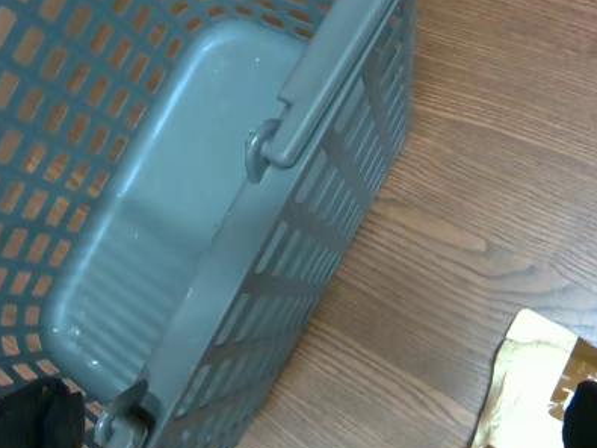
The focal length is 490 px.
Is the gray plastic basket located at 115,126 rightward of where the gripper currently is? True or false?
False.

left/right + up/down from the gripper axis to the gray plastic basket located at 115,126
17.5 cm to the left, 3.3 cm down.

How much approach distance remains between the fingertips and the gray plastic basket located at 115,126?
36.4 cm.

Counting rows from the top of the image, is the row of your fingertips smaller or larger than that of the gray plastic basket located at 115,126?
Larger.

